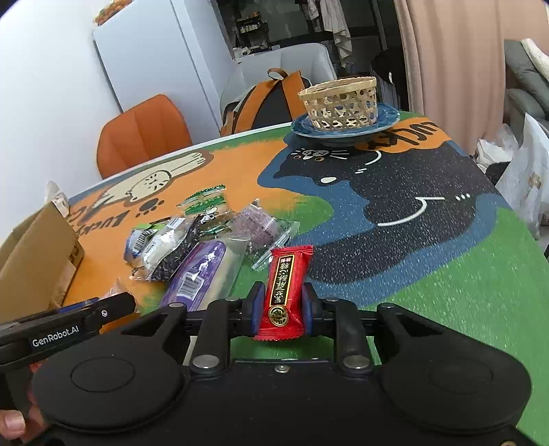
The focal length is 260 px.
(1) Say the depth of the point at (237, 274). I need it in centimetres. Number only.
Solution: 19.4
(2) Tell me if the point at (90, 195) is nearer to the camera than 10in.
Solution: No.
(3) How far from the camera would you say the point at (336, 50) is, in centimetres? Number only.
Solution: 241.8
